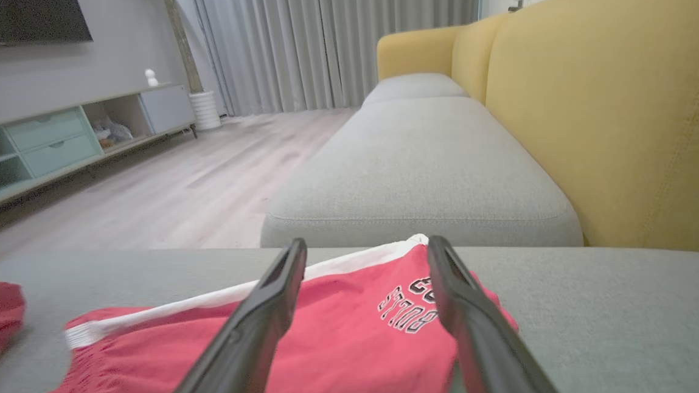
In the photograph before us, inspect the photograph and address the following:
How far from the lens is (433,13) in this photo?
301.9 cm

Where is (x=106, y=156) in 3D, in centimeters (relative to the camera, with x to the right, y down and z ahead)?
(-160.6, -26.5, 203.6)

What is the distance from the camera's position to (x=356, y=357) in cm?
17.2

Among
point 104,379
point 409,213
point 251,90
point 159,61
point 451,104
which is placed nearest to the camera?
point 104,379

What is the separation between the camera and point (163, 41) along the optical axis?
2932 mm

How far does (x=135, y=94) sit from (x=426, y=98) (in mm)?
2159

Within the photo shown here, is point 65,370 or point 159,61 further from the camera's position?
point 159,61

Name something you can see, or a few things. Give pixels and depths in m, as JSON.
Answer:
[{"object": "low cabinet", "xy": [63, 136], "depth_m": 1.787}, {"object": "shorts", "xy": [338, 331], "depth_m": 0.204}]

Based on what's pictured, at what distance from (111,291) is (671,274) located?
0.566 m

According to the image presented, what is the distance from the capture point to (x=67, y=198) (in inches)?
71.47

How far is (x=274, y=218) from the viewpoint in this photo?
54.7 cm

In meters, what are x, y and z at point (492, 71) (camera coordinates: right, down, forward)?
(0.582, -0.508, 1.232)

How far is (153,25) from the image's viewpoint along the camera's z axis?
2833 millimetres

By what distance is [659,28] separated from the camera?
1.208 ft

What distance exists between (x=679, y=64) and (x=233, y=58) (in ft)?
12.725

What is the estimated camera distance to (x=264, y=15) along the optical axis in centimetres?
330.4

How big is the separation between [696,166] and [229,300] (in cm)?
54.6

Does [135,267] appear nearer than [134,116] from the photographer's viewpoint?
Yes
